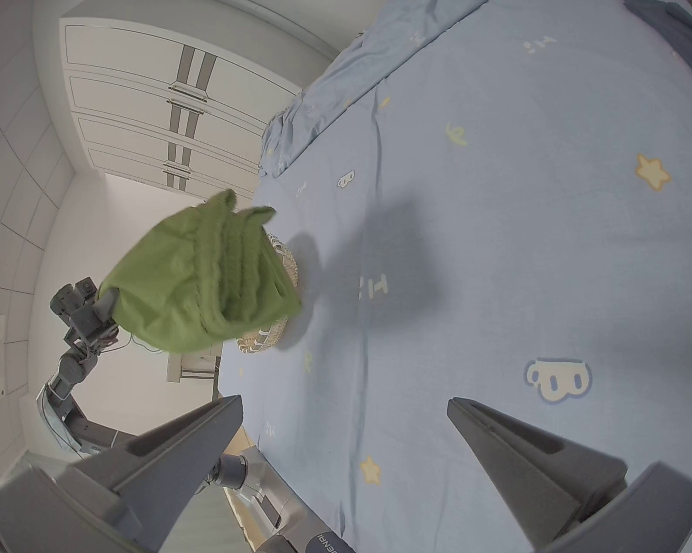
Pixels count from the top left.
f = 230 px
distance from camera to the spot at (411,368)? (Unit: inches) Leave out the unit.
9.1
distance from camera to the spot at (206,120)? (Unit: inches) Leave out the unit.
44.0
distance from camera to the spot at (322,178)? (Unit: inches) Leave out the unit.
20.9
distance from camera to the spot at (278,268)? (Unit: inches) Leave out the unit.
9.1
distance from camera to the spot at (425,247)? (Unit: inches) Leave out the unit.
10.2
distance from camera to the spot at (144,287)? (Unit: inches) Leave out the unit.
7.5
